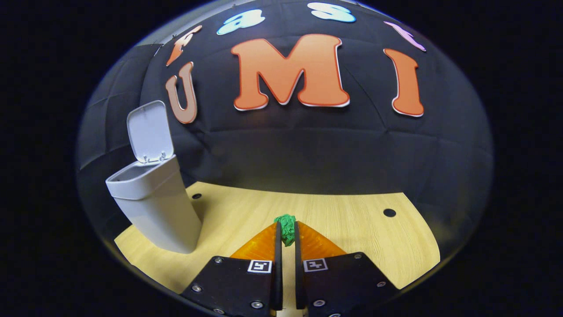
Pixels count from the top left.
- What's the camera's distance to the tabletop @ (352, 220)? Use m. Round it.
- It's roughly 0.36 meters from the lens.
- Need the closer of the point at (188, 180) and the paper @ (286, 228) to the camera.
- The paper @ (286, 228) is closest.
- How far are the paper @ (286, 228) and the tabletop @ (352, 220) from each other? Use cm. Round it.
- 34 centimeters or so.
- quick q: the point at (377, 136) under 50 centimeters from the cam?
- yes
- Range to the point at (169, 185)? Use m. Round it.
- Looks like 0.26 meters.
